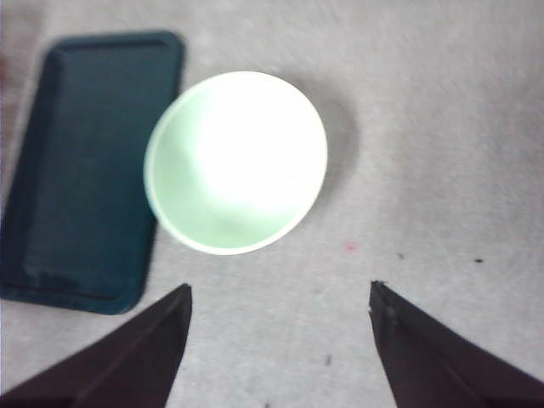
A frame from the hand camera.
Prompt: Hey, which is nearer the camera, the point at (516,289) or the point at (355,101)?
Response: The point at (516,289)

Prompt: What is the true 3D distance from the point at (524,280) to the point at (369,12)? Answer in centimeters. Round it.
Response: 25 cm

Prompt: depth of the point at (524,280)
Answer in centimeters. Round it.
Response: 27 cm

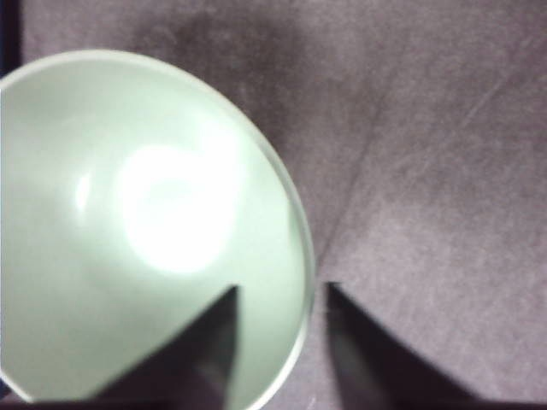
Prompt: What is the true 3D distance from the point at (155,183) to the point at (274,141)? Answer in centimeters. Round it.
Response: 6 cm

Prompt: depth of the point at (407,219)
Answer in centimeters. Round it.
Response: 16 cm

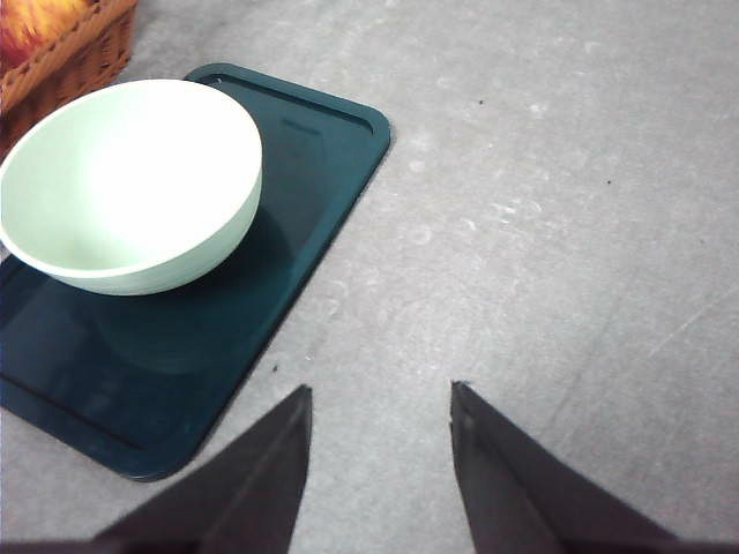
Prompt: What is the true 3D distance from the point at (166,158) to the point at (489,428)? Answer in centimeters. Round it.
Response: 28 cm

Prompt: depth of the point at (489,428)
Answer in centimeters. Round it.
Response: 10 cm

